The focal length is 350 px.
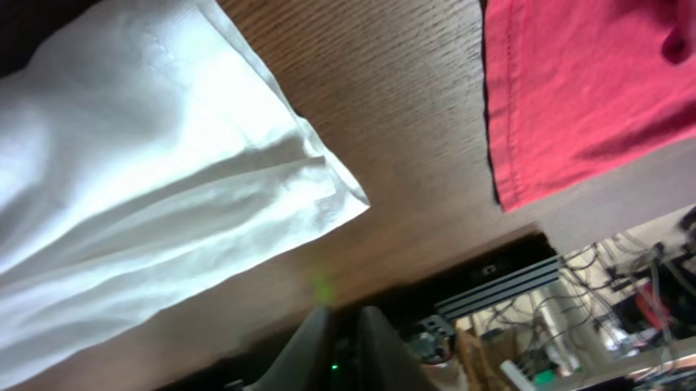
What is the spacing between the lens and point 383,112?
155mm

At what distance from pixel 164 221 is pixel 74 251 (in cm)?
4.4

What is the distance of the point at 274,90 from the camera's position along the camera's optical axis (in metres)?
0.13

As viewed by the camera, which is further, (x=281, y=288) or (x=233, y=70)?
(x=281, y=288)

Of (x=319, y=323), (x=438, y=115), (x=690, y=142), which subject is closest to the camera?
(x=319, y=323)

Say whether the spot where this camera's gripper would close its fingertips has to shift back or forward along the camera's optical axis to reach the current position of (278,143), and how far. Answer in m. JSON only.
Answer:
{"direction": "forward", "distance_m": 0.048}

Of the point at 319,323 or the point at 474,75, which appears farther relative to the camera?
the point at 474,75

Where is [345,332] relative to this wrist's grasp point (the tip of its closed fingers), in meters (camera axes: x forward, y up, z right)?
(0.212, -0.086, 0.000)

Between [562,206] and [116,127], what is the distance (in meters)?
0.26

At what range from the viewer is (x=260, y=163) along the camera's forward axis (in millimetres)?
146

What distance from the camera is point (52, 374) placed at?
11.38 inches

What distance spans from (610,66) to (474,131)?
6.4 cm

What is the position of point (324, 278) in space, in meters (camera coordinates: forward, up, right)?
(0.256, -0.061, -0.015)

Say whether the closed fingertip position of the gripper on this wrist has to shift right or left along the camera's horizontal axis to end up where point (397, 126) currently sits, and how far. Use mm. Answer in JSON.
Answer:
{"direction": "right", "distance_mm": 24}

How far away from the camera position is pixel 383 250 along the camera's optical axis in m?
0.24

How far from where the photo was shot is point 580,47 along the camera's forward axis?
0.481 feet

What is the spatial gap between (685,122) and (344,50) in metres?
0.20

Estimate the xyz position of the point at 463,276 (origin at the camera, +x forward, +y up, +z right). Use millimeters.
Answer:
(284, -66, 96)

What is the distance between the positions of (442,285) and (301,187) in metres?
0.19

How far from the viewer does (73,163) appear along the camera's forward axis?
11.7cm

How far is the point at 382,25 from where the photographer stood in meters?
0.13

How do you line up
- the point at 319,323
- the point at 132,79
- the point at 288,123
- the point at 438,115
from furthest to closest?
the point at 438,115, the point at 288,123, the point at 132,79, the point at 319,323

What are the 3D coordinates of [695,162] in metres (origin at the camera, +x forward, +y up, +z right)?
(0.236, 0.022, 0.236)

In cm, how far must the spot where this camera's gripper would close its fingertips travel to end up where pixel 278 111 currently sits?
7.9

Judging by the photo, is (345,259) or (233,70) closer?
(233,70)

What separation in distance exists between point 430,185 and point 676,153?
168 mm

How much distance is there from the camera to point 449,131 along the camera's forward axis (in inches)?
6.78
